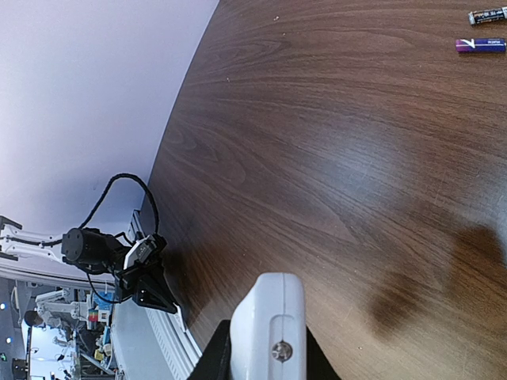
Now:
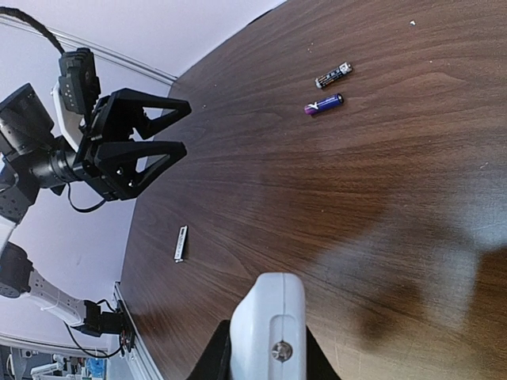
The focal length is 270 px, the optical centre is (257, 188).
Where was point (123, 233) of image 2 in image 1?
[148, 156]
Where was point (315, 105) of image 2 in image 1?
[472, 43]
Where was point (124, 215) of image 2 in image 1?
[152, 136]
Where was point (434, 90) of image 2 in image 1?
out of view
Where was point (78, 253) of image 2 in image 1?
[96, 177]
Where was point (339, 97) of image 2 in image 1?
[504, 43]
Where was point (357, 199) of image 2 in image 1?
out of view
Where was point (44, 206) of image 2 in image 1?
[60, 123]
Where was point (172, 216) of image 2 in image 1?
[223, 143]
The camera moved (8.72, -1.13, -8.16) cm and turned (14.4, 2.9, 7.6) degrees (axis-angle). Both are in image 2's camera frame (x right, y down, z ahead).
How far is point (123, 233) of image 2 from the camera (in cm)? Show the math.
Same point in image 1: (148, 156)
Lens distortion: too large to triangulate
Depth by eye ≈ 79.5 cm
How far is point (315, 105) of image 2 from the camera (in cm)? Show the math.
Same point in image 1: (472, 43)
Lens distortion: too large to triangulate
Depth by eye ≈ 25.6 cm
